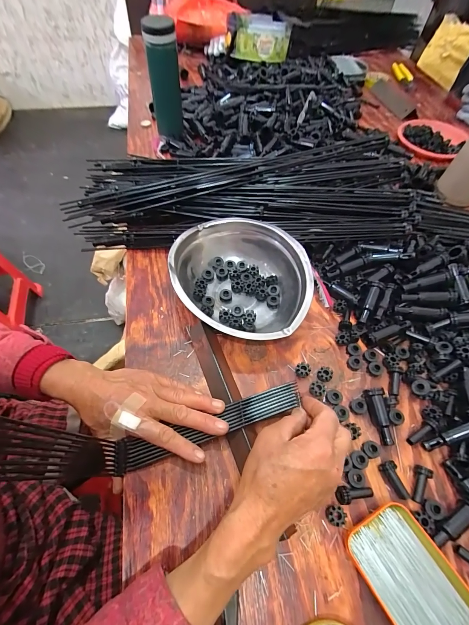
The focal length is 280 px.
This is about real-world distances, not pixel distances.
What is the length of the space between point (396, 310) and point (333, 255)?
13.7 centimetres

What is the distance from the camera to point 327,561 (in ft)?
0.839

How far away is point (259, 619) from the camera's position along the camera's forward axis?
227 millimetres

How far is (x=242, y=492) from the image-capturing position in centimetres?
22.3

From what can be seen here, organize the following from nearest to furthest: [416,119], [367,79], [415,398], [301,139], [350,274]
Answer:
[415,398] → [350,274] → [301,139] → [416,119] → [367,79]

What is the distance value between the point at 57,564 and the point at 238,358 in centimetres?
35.9

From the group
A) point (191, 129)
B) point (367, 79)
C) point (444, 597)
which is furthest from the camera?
point (367, 79)

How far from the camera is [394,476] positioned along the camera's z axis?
29.5cm

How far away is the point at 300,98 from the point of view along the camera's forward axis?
2.418 ft

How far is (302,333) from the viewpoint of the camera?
16.05 inches

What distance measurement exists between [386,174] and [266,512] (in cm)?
52.5

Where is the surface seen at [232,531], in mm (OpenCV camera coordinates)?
(-2, 175, 203)

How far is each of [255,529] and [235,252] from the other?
1.222 ft

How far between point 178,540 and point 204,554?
0.077 metres

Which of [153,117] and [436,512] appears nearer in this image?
[436,512]

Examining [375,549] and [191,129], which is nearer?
[375,549]

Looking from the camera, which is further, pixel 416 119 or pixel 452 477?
pixel 416 119

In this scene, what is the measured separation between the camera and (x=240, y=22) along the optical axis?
0.887 meters

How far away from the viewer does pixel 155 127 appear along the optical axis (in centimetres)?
76.1

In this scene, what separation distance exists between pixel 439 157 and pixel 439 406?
2.025 feet

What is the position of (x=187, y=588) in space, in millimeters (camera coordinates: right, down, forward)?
(-36, 210, 188)

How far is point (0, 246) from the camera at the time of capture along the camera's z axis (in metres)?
1.605

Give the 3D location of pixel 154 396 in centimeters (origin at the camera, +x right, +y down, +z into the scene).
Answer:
(-9.3, 10.1, 31.1)
